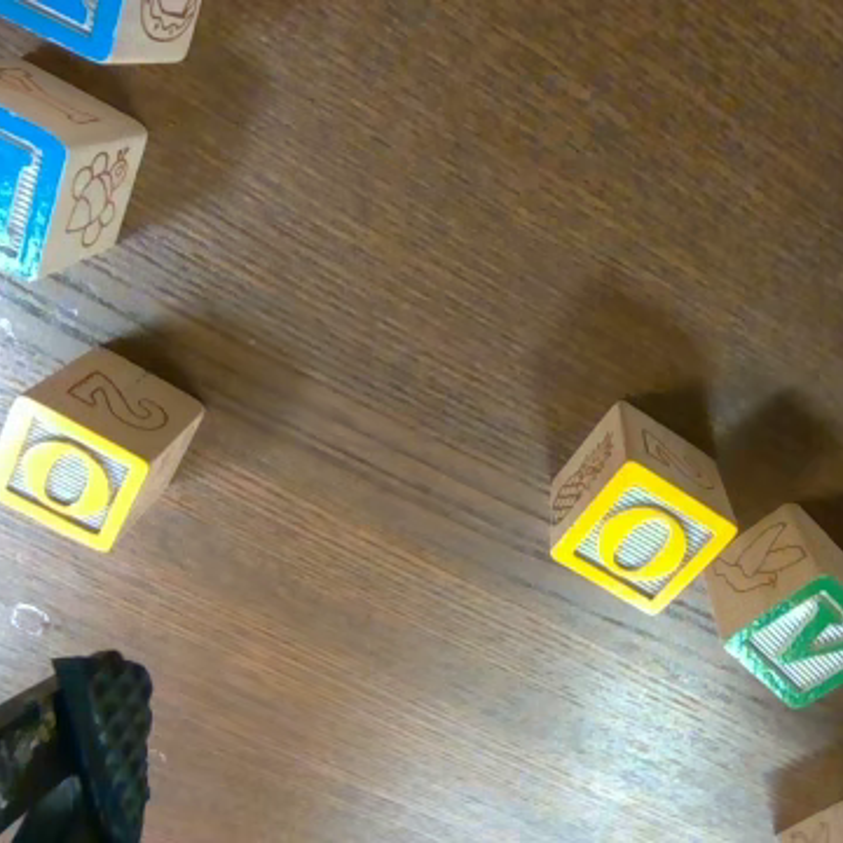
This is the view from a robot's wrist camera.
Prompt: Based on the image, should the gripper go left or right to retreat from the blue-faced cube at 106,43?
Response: Right.

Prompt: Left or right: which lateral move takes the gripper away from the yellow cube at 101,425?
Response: Right.

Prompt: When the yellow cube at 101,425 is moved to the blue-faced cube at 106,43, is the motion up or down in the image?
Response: Up.

